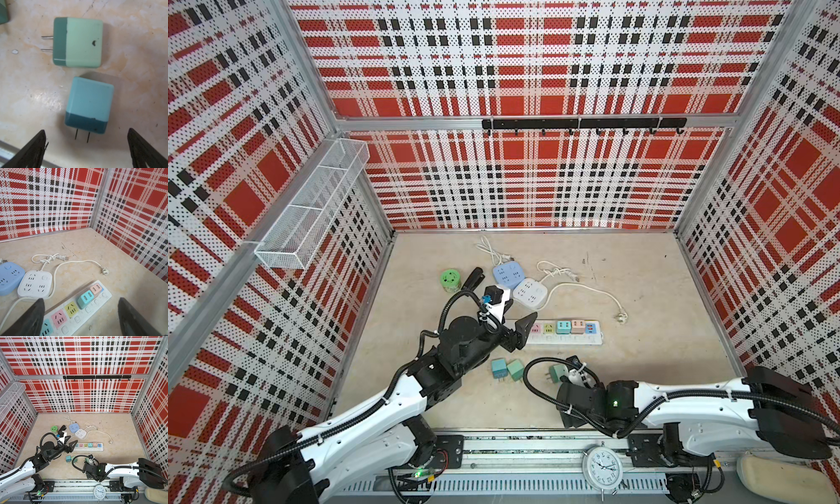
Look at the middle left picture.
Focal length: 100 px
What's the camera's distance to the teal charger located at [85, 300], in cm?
28.0
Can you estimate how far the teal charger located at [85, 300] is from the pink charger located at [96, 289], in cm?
5.4
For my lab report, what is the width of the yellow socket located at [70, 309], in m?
0.033
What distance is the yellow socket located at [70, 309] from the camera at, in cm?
29.7
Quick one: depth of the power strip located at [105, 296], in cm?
35.4
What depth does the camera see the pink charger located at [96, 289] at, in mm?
315
